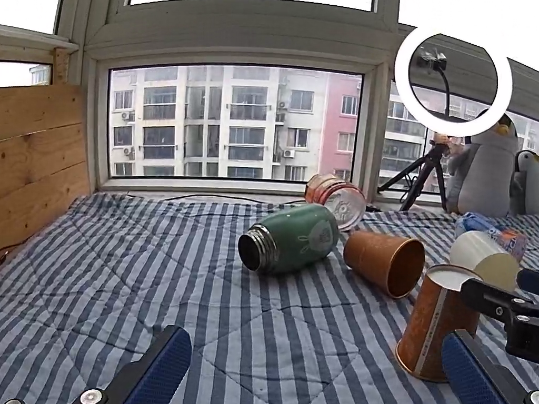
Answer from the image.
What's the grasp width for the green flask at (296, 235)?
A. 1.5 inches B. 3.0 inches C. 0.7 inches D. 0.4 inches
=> B
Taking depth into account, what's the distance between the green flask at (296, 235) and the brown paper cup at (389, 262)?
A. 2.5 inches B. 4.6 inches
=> B
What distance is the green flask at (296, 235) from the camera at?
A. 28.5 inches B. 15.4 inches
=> B
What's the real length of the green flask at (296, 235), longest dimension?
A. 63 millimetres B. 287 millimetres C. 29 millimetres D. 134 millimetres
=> D
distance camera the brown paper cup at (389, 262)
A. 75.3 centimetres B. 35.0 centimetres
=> B
